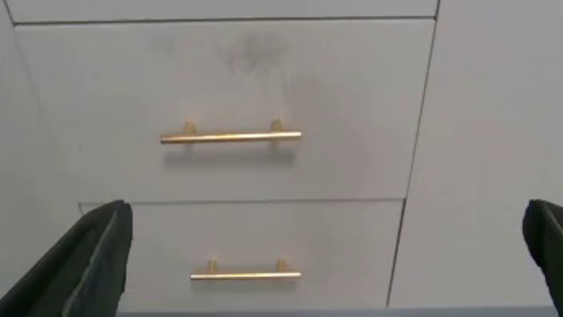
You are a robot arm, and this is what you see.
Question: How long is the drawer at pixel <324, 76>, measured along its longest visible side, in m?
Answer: Roughly 0.412 meters at its longest.

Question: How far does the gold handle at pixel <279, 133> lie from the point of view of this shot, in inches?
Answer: Maybe 22.5 inches.

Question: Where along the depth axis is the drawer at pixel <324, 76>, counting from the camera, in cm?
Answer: 54.7 centimeters, roughly.

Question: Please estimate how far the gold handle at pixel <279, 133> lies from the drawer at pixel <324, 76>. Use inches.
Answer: Roughly 3.0 inches.

